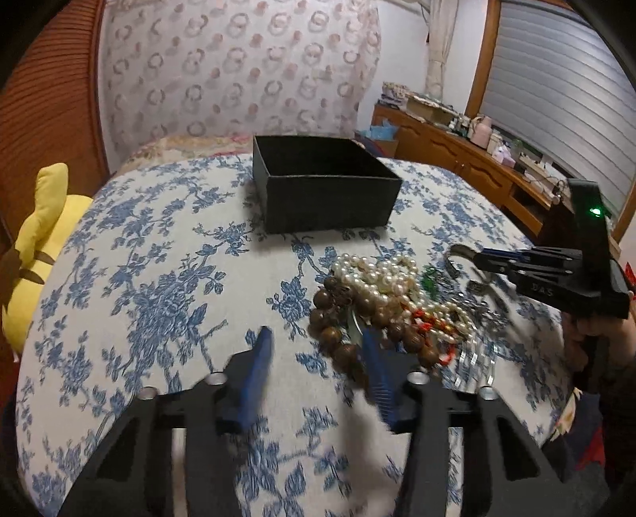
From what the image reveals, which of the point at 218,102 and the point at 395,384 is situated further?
the point at 218,102

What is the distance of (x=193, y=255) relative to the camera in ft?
0.610

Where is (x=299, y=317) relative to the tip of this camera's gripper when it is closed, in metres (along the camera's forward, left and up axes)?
(0.030, 0.012, 0.003)

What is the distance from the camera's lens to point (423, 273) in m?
0.209

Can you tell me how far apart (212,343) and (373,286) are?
112mm

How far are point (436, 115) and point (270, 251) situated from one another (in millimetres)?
1859

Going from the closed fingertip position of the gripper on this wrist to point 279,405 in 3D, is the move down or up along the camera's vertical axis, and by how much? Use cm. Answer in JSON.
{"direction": "down", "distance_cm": 3.9}

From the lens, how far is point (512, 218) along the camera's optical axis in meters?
1.043

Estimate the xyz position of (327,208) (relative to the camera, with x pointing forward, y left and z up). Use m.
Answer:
(0.211, -0.009, 0.055)

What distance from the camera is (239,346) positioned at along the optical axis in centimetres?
13.9

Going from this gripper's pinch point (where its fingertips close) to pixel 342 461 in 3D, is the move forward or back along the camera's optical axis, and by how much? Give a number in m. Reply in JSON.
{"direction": "back", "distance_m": 0.031}

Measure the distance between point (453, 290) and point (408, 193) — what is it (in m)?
0.181

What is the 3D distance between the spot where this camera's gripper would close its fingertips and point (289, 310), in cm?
3.9

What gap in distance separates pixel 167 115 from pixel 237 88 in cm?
60.8

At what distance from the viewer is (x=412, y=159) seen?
64.75 inches

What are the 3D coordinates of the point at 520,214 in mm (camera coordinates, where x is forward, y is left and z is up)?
(941, -1080, 299)

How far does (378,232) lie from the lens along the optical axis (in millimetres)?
245

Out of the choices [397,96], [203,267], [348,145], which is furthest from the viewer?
[397,96]

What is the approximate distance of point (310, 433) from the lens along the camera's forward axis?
0.109 m

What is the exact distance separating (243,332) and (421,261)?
17.3 cm

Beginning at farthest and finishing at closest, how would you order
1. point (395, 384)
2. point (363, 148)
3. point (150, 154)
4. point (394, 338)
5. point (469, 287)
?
point (150, 154)
point (363, 148)
point (469, 287)
point (394, 338)
point (395, 384)

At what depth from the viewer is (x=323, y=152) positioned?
11.37 inches

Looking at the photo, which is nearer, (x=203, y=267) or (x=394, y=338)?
(x=394, y=338)

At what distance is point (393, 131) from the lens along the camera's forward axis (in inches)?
67.77

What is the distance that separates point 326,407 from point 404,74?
2635 mm

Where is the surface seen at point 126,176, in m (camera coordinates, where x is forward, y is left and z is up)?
(0.278, 0.304, 0.150)

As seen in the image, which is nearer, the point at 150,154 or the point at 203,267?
the point at 203,267
